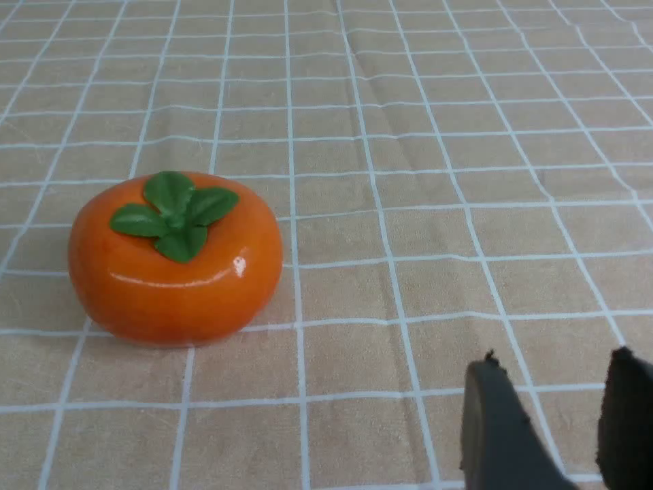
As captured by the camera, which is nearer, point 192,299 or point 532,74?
point 192,299

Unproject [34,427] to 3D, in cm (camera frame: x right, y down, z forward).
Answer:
(-11.4, 7.1, 23.8)

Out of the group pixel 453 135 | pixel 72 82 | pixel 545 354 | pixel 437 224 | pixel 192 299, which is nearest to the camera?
pixel 192 299

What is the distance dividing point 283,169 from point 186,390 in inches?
6.44

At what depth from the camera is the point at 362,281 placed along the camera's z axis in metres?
0.300

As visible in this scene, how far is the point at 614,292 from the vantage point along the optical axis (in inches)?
11.66

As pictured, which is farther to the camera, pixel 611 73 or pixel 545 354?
pixel 611 73

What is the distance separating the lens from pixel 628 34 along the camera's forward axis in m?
0.514

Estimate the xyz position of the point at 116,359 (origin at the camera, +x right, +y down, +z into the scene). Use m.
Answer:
(-0.090, 0.049, 0.262)

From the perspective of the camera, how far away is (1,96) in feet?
1.422

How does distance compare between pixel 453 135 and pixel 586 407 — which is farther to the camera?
pixel 453 135

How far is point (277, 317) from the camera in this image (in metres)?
0.282

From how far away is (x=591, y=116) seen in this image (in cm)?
41.8

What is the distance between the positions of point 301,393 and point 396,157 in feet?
0.595

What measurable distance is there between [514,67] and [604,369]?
0.279 meters

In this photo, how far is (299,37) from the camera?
507 millimetres

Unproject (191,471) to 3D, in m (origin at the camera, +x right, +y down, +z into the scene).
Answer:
(-0.050, 0.083, 0.225)

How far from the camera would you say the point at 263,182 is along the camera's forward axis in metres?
0.362

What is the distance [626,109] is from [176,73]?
31.9cm

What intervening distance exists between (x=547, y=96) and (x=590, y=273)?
178 millimetres

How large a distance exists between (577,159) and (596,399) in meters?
0.179

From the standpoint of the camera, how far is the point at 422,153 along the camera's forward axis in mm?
385

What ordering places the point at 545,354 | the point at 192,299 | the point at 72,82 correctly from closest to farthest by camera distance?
1. the point at 192,299
2. the point at 545,354
3. the point at 72,82
